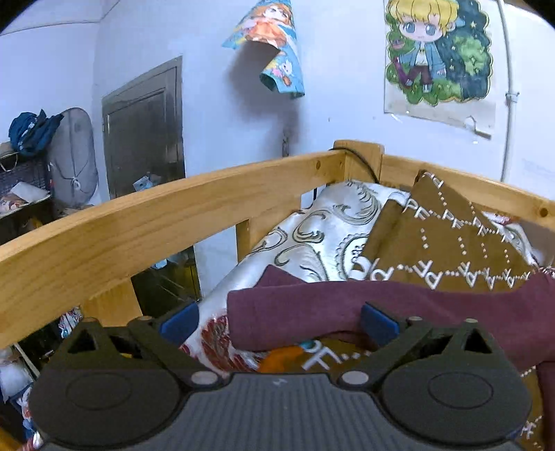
The distance from the camera to the bed rail near [156, 215] is one hundred sixty-nine millimetres.
The z-distance from the camera to point [402, 128] is four hundred eighty-five millimetres.
The distance from the camera to point [429, 149] is four hundred sixty-seven millimetres.
The Euclidean distance from the bed rail near [156, 215] to the silver sheet near [312, 229] measures one hundred seventy-one millimetres.
Looking through the camera, the silver sheet near [312, 229] is about two hundred eighty-six millimetres away.
Looking through the camera, point [218, 219] is about two hundred twenty-five millimetres away.
In this image, the depth of point [155, 217] is roughly one hundred sixty-nine millimetres.
